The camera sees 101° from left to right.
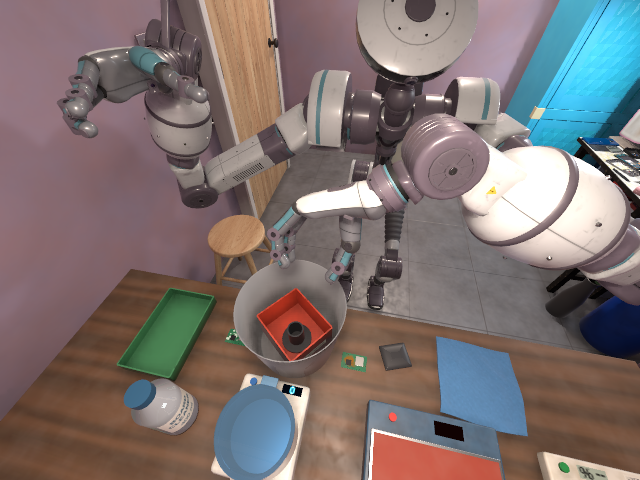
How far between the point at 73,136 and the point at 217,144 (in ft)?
2.634

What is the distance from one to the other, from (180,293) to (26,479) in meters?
0.398

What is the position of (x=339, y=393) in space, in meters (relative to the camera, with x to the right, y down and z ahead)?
(0.041, 0.323, 0.552)

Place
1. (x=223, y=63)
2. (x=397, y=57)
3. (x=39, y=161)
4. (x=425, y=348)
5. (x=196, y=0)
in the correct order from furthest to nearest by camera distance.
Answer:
(x=223, y=63)
(x=196, y=0)
(x=39, y=161)
(x=425, y=348)
(x=397, y=57)

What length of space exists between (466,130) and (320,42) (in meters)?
2.406

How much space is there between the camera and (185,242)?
4.580 feet

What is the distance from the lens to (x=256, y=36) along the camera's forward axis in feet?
5.277

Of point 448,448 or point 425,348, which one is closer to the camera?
point 448,448

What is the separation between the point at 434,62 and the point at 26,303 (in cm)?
121.8

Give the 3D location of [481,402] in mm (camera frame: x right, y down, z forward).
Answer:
(329, 331, 536)

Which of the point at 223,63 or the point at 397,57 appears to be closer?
the point at 397,57

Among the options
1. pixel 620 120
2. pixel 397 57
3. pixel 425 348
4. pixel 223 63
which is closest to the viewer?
pixel 397 57

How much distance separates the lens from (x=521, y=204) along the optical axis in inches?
11.63

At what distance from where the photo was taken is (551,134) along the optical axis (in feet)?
6.036

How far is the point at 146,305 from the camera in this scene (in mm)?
696

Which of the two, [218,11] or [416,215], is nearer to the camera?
[218,11]

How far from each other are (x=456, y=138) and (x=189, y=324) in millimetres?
682

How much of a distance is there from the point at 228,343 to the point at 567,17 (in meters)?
2.507

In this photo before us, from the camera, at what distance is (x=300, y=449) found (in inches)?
19.31

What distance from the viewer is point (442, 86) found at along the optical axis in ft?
7.181

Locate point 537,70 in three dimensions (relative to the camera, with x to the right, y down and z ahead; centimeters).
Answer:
(149.1, -116.2, 180.1)

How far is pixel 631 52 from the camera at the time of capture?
57.66 inches

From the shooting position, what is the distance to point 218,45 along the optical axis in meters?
1.260
